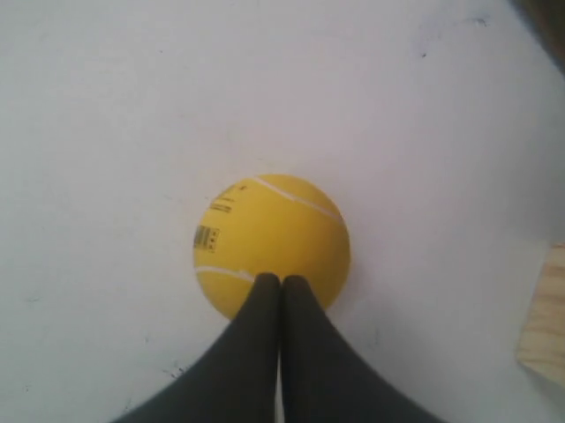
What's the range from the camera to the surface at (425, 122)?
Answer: 20.1 cm
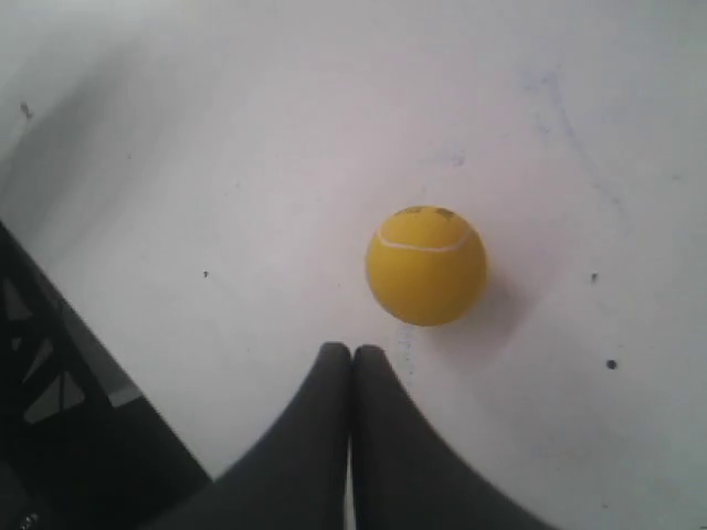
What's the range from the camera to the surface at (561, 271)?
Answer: 28.2 cm
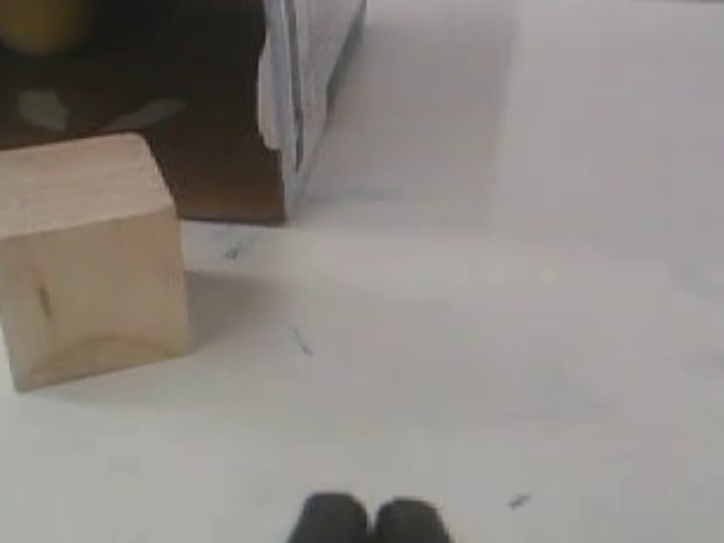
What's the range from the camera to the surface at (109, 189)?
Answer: 38.5 cm
